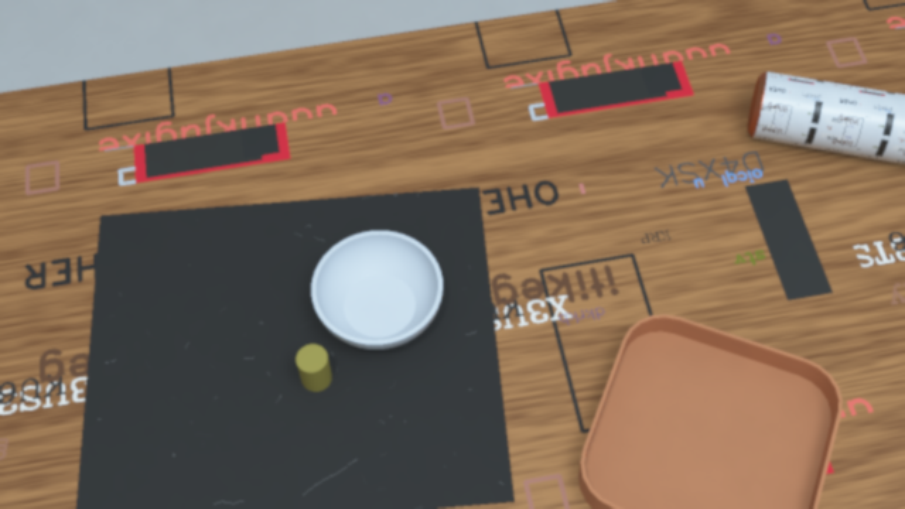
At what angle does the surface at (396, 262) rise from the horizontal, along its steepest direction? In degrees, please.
46
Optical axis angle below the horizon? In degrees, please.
58
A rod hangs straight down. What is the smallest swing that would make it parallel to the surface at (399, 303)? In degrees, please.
90
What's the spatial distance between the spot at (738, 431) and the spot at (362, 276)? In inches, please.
12
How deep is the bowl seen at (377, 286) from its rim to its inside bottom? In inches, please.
1
